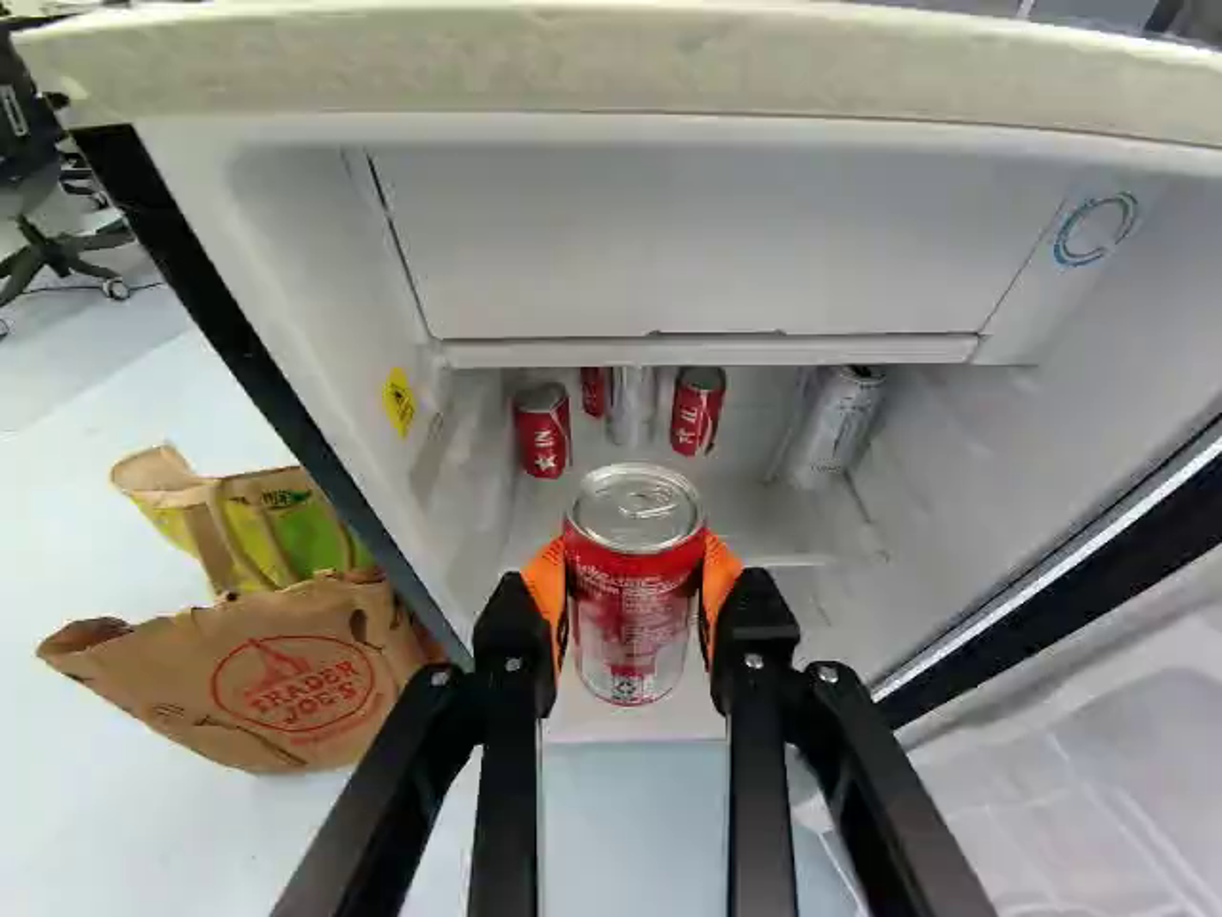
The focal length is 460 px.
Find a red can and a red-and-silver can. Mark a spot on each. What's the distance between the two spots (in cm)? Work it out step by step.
Red can: at (541, 405), depth ≈ 46.4 cm
Red-and-silver can: at (634, 524), depth ≈ 17.1 cm
Difference in the image plane ≈ 12.9 cm
Depth difference = 46.4 − 17.1 = 29.3 cm
Straight-line distance = √(difference in the image plane² + depth difference²) = √(12.9² + 29.3²) = 32.0 cm
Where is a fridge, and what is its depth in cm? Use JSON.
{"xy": [409, 209], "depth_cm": 20.4}
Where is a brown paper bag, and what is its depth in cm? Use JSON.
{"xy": [270, 682], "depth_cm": 53.5}
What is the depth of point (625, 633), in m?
0.181
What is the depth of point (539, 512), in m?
0.524
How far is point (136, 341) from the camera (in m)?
1.341
